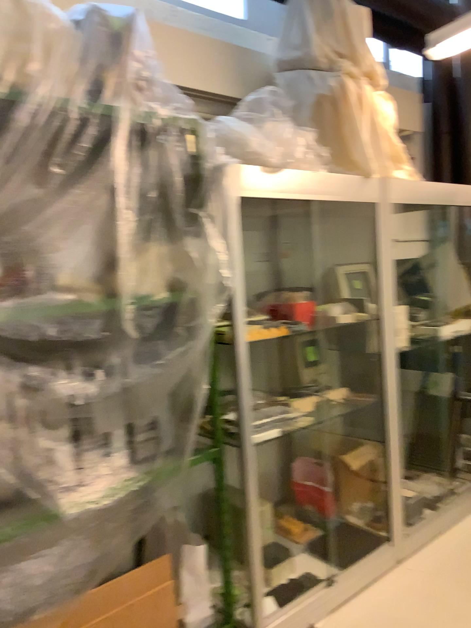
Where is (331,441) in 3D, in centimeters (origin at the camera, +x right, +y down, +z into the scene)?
(62, 86, 334)

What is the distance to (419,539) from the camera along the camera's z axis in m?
2.83

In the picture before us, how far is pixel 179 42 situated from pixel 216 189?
1.06m

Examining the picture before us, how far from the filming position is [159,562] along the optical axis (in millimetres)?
1969

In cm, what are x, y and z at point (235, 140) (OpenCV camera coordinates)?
(0, -67, 211)

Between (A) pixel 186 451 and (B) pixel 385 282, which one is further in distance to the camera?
(B) pixel 385 282

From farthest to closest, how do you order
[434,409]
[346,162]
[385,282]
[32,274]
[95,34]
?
[434,409] → [385,282] → [346,162] → [95,34] → [32,274]

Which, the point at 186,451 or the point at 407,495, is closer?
the point at 186,451

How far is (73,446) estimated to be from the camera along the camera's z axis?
1.84m

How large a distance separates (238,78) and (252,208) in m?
0.74

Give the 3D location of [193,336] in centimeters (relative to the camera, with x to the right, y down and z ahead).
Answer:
(-15, 11, 191)

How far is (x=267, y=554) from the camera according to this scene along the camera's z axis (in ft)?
7.69

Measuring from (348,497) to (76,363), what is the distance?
1.86 m

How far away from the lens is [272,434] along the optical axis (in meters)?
2.09

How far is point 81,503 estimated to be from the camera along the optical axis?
1704 millimetres

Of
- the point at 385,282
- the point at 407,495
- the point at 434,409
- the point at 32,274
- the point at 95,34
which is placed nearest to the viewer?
the point at 32,274

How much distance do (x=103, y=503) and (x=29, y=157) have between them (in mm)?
1119

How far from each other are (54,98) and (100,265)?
551 millimetres

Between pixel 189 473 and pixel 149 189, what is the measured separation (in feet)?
3.99

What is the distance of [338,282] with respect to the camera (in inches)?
114

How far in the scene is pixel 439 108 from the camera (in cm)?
411

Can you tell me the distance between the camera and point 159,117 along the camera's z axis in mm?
1933

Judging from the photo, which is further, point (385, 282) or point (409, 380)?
point (409, 380)
